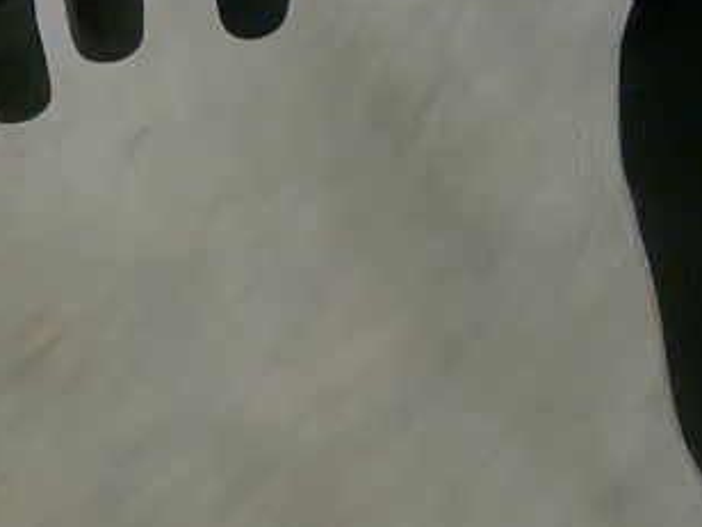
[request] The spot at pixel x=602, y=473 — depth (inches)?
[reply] about 25.1 inches
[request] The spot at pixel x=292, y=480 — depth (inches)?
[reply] about 23.0 inches
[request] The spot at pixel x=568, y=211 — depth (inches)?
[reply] about 25.9 inches
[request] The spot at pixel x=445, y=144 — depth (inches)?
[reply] about 25.3 inches
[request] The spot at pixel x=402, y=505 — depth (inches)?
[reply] about 23.6 inches
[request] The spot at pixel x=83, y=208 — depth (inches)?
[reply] about 22.7 inches
